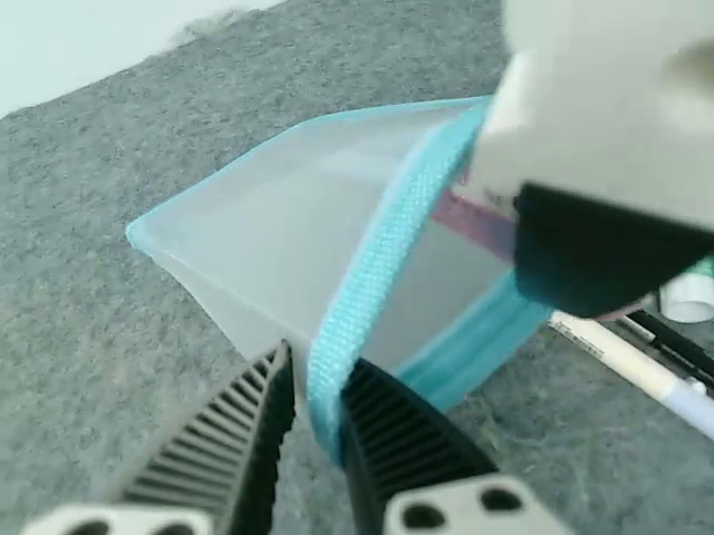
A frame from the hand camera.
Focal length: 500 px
What's the distance from my viewpoint to the spot at [42, 281] in centimetres? Return JSON.
Answer:
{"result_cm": 27.0}
distance camera the spot at [6, 329]
Use centimetres. Return JSON.
Answer:
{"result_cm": 25.9}
how far away is the spot at [44, 212] from the camera in this shot
Use centimetres. Return JSON.
Answer:
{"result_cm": 29.6}
Let me know the depth of the spot at [300, 388]. Use centimetres. Return JSON.
Answer:
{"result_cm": 12.7}
How far is the spot at [233, 91] beyond the spot at [665, 517] as seen from the camera in centimetres? Return JSON.
Answer:
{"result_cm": 16.5}
Would you say the spot at [696, 389] lies more than 33 cm from where the camera is? Return JSON.
Answer:
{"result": false}
